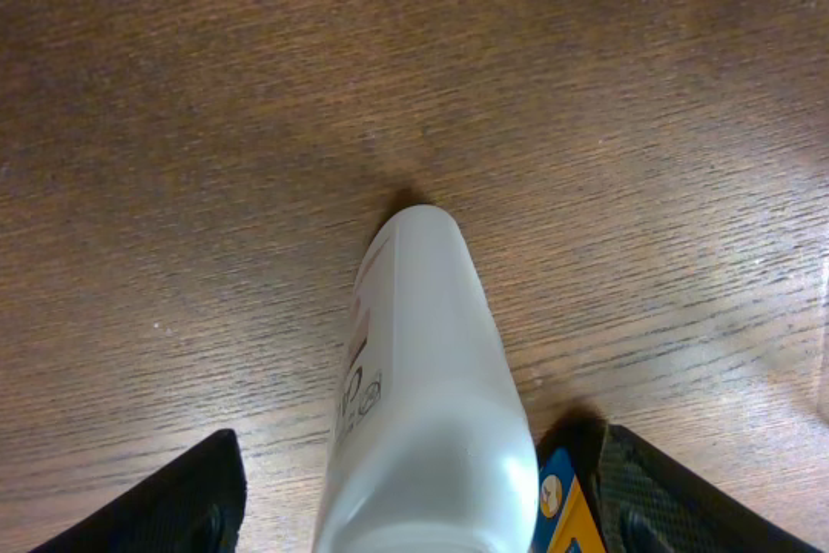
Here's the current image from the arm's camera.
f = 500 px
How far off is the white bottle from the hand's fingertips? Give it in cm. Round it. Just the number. 3
